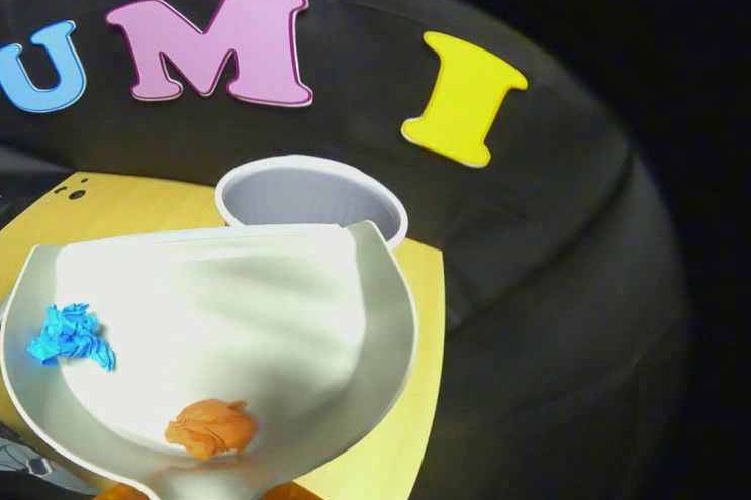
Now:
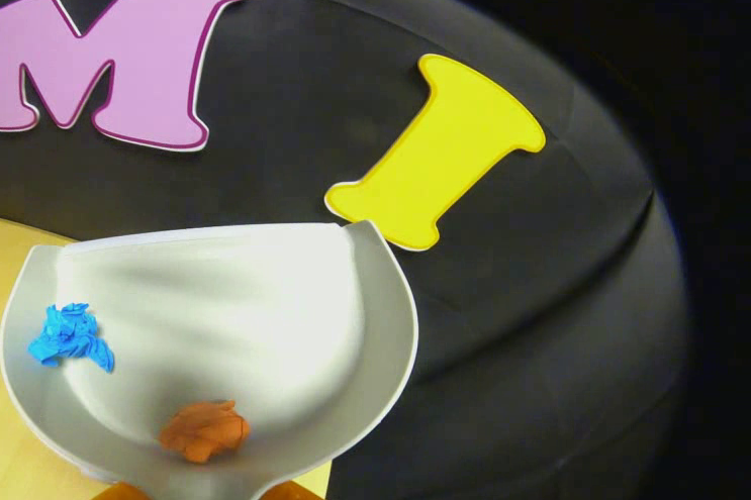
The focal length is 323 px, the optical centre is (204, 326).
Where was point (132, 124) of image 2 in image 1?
[258, 90]
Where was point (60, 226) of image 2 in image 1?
[202, 177]
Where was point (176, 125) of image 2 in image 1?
[289, 89]
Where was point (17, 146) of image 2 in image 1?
[162, 113]
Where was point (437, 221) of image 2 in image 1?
[484, 142]
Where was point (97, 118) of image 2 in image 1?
[230, 88]
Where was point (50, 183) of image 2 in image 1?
[194, 139]
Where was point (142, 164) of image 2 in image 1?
[268, 118]
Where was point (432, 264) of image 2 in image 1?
[493, 178]
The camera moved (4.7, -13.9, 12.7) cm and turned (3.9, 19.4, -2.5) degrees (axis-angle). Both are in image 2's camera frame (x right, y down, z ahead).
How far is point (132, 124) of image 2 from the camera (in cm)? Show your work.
Same point in image 1: (258, 90)
Lens distortion: too large to triangulate
Depth by eye ≈ 28.9 cm
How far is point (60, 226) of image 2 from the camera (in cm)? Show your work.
Same point in image 1: (202, 177)
Lens distortion: too large to triangulate
Depth by eye ≈ 49.3 cm
